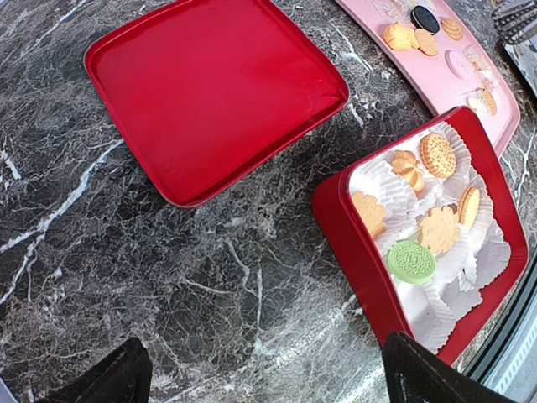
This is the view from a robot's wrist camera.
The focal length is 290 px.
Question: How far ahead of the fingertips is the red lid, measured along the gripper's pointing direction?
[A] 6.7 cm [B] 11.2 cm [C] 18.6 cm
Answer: C

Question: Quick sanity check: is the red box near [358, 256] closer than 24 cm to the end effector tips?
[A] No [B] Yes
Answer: B

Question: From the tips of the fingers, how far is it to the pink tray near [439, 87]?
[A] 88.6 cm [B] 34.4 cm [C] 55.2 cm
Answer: B

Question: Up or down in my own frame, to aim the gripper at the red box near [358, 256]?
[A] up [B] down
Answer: B

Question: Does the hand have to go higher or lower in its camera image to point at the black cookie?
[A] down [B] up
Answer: B

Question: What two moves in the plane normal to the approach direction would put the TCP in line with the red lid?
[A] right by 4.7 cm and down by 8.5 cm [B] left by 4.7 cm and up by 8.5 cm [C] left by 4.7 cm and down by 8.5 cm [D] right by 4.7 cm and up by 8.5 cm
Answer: B

